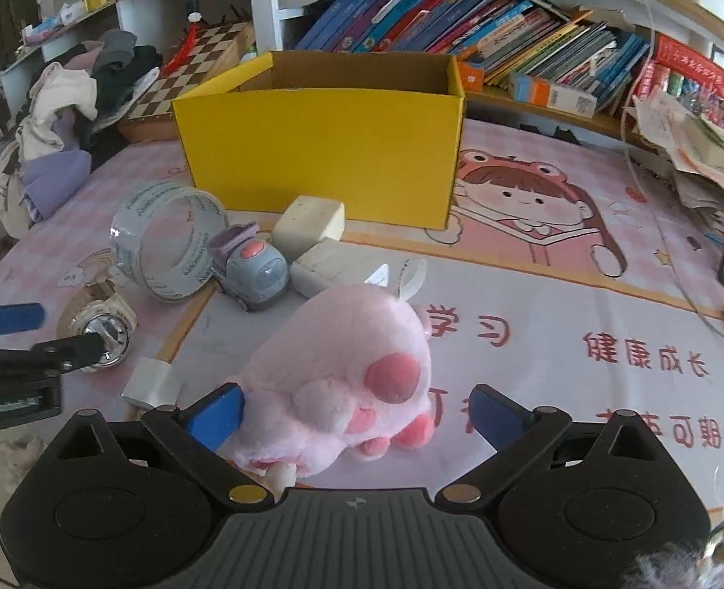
Relative to the camera, the yellow box at <327, 142> sits at a depth of 25.7 cm.
The pink plush pig at <346, 367> appears at a camera distance of 13.6 cm.
The distance between the camera and the spot at <312, 429> comes out to 13.6 cm.
